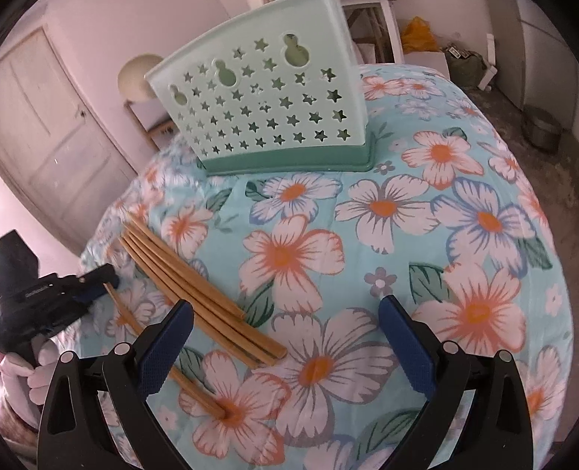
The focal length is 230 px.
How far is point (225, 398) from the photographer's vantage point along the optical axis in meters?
0.10

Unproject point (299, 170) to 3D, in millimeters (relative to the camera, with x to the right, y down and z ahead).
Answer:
(9, -55, 191)

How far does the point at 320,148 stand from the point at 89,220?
1893 millimetres

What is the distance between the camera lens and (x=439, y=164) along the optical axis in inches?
5.38

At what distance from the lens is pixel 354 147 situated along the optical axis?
0.16 m

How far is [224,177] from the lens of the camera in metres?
0.22

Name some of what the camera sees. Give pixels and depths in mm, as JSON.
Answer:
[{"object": "table cloth", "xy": [454, 222], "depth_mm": 110}, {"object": "single chopstick", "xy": [199, 394], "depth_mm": 99}, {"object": "green holder", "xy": [264, 114], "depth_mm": 162}]

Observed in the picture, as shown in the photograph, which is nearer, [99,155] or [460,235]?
[460,235]

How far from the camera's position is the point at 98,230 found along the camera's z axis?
0.27 meters

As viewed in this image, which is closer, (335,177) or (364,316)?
(364,316)

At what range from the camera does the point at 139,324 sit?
0.461 ft

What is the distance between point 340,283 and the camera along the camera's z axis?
0.12 metres

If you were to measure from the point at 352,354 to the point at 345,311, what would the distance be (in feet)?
0.07

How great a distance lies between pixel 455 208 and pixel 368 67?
11.24 inches

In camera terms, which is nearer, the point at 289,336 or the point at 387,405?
the point at 387,405

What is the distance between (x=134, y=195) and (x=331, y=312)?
1.002 ft

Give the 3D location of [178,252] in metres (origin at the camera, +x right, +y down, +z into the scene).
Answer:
(-0.092, 0.015, 0.175)

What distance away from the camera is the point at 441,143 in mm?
146
